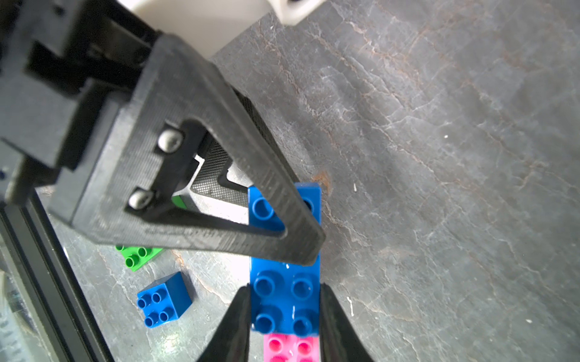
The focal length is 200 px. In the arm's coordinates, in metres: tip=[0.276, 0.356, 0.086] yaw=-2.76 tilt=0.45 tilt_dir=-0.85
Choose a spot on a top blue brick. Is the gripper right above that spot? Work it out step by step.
Top blue brick: pixel (284, 300)
Where the gripper would land: (286, 296)
Gap right in the image ≈ 0.000 m
Gap up in the image ≈ 0.002 m
Image right, in the arm's axes = (cos(yaw), sin(yaw)) = (cos(-2.76), sin(-2.76)) = (-0.928, -0.372)
Image up, in the arm's axes = (-sin(yaw), cos(yaw)) = (0.372, -0.928)
Move = gap right × image right + gap up × image up = 0.000 × (-0.928, -0.372) + 0.002 × (0.372, -0.928) = (0.001, -0.002) m
Goal = tip + move = (0.276, 0.356) + (0.001, -0.002) = (0.277, 0.354) m
Length of the move = √(0.001² + (-0.002)²) = 0.002 m
Lined up (within 0.02 m)? 0.002 < 0.02, so yes
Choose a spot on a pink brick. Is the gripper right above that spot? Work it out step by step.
Pink brick: pixel (290, 348)
Where the gripper would land: (286, 296)
Gap right in the image ≈ 0.003 m
Gap up in the image ≈ -0.020 m
Image right, in the arm's axes = (cos(yaw), sin(yaw)) = (cos(-2.76), sin(-2.76)) = (-0.928, -0.372)
Image up, in the arm's axes = (-sin(yaw), cos(yaw)) = (0.372, -0.928)
Move = gap right × image right + gap up × image up = 0.003 × (-0.928, -0.372) + (-0.020) × (0.372, -0.928) = (-0.010, 0.017) m
Goal = tip + move = (0.276, 0.356) + (-0.010, 0.017) = (0.266, 0.373) m
Length of the move = √((-0.010)² + 0.017²) = 0.01972 m
Lined up (within 0.02 m)? 0.01972 < 0.02, so yes
